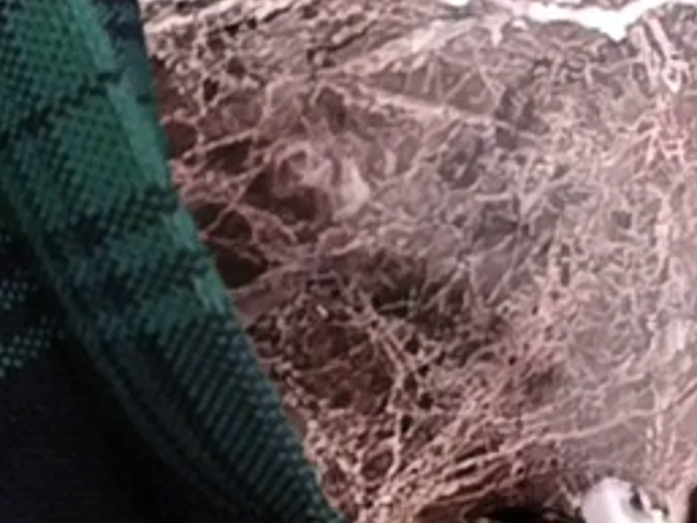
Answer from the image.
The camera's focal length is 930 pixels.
(1) What's the as-the-crow-flies distance from the surface at (x=248, y=480) to the surface at (x=562, y=283) (inches)? Round it.
Solution: Looks like 5 inches.
(2) Depth reading at the surface at (x=259, y=443) (inches)? Round it.
Solution: I'd say 4 inches.
(3) distance from camera to the surface at (x=248, y=480) (inches)? Round it.
Solution: Depth: 4 inches.
